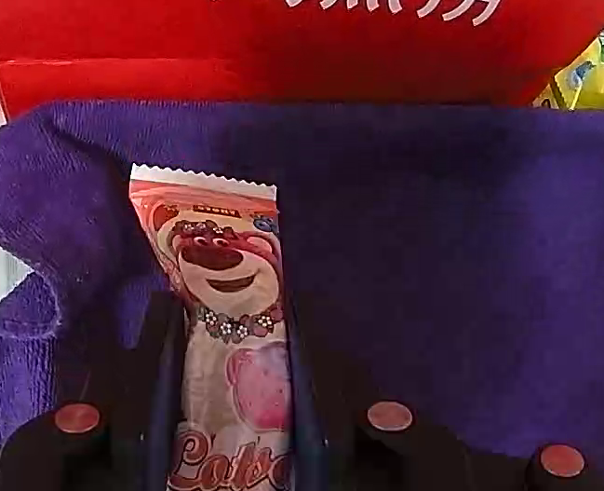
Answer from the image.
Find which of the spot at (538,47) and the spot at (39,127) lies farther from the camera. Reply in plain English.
That's the spot at (538,47).
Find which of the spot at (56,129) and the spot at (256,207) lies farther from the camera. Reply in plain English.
That's the spot at (56,129).
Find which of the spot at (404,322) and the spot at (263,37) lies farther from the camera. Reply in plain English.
That's the spot at (404,322).
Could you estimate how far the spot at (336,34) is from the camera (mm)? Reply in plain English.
Close to 170 millimeters.
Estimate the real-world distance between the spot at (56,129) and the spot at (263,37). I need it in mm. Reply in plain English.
Around 70 millimeters.
